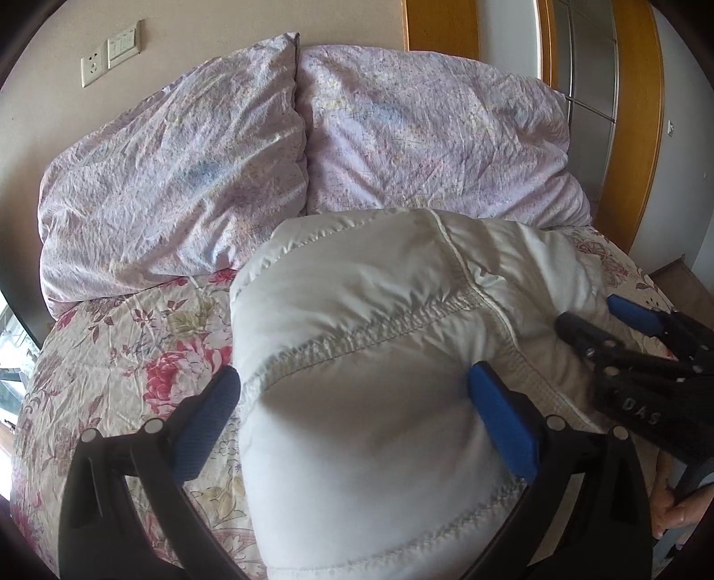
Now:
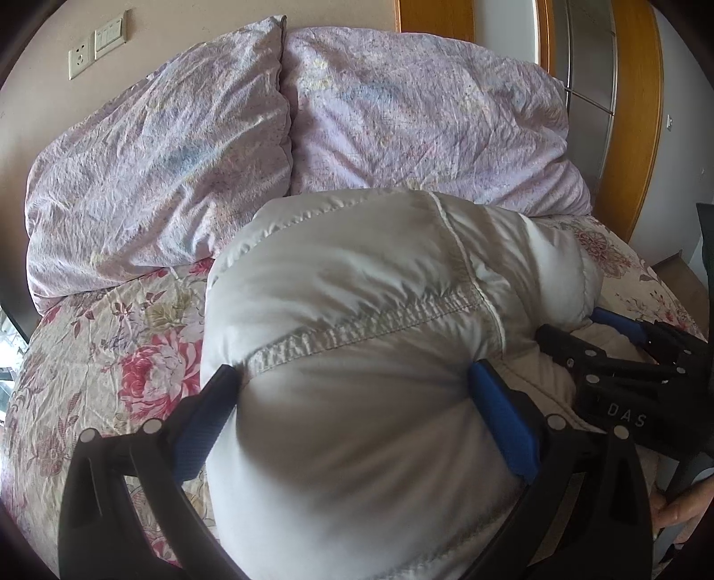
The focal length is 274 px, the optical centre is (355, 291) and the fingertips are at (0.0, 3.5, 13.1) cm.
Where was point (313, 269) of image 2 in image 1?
[330, 282]
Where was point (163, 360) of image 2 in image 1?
[189, 365]
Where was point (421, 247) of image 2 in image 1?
[424, 260]
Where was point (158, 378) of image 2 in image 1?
[184, 382]
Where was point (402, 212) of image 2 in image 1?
[406, 229]
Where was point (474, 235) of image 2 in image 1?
[472, 246]
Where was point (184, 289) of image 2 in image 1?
[206, 298]
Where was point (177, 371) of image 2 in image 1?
[204, 376]
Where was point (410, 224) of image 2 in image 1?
[413, 240]
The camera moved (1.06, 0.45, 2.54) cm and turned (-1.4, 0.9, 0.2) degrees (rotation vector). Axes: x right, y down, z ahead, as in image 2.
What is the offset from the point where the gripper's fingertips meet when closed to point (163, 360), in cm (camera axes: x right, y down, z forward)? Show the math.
In image 1: (189, 365)
Lens distortion: too large to triangulate
Depth by eye ≈ 21.2 cm
Right of the camera ≈ -18.6 cm
Down from the camera ≈ 6.7 cm
Offset = (right, down, depth) - fingertips = (-18.6, 6.7, 21.2) - (0.0, 3.5, 13.1) = (-18.6, 3.2, 8.1) cm
Is that point where the fingertips would close? no
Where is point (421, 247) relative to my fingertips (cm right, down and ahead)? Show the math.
In image 1: (424, 260)
Lens distortion: small
With the camera's turn undone = (424, 260) rotated by (1.4, -0.9, -0.2) degrees = (420, 253)
Disparity in y = 253 - 247 = 6 px, too small to triangulate
Depth by eye ≈ 12.1 cm
Right of the camera = (x - centre x) · depth / focal length = (421 - 355) · 12.1 / 274 = 2.9 cm
Down from the camera = (y - centre y) · depth / focal length = (247 - 291) · 12.1 / 274 = -1.9 cm
Offset = (right, down, depth) - fingertips = (2.9, -1.9, 12.1) - (0.0, 3.5, 13.1) = (2.9, -5.4, -1.0) cm
Is that point where the fingertips would close? no
